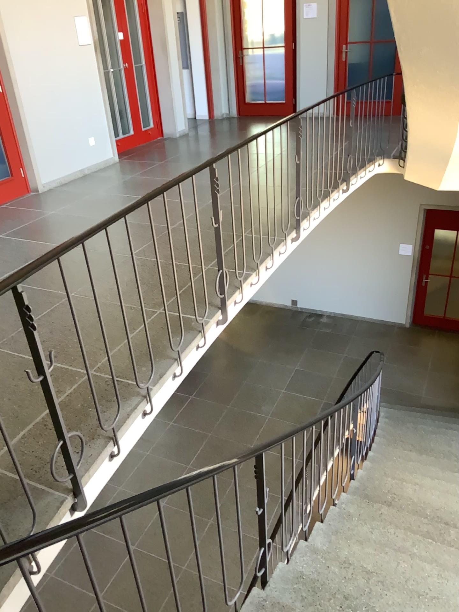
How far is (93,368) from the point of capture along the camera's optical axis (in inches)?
97.0

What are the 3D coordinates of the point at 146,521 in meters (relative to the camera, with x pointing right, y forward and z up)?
(-0.27, 1.67, -0.73)

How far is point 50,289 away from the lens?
323cm

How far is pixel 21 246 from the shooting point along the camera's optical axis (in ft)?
13.9

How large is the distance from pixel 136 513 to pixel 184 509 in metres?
0.22

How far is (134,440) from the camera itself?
2.40 m

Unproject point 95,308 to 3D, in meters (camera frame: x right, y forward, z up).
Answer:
(-0.49, 1.88, -0.03)

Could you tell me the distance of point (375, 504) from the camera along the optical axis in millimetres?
3787

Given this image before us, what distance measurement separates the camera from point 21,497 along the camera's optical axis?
1.95 metres

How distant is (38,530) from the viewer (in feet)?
5.43

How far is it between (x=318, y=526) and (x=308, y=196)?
266cm

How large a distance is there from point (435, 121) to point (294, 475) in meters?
2.64

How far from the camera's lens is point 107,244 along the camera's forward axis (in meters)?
2.14

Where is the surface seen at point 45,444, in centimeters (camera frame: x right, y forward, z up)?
(-76, 212, -61)

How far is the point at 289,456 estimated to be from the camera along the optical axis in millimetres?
2621

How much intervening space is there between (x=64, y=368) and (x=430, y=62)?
8.29ft

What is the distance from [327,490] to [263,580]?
1.06 meters

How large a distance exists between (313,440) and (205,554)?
1.29 metres
